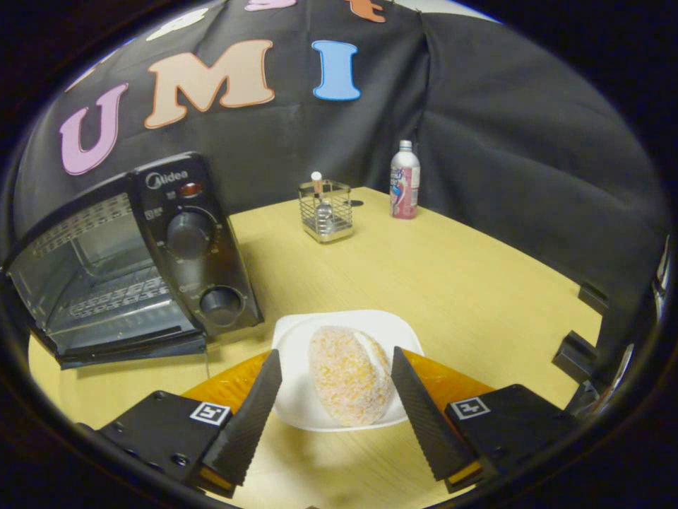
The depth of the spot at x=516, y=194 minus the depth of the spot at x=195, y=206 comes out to 46.8 centimetres.
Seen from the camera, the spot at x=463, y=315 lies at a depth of 22.7 centimetres.
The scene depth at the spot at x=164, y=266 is 13.6 centimetres.
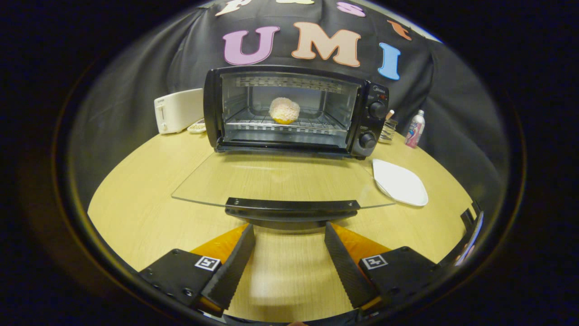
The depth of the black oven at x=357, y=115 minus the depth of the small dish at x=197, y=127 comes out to -15.2 centimetres.
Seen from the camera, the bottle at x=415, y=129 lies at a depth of 42.4 centimetres.
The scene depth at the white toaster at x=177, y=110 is 34.1 centimetres.
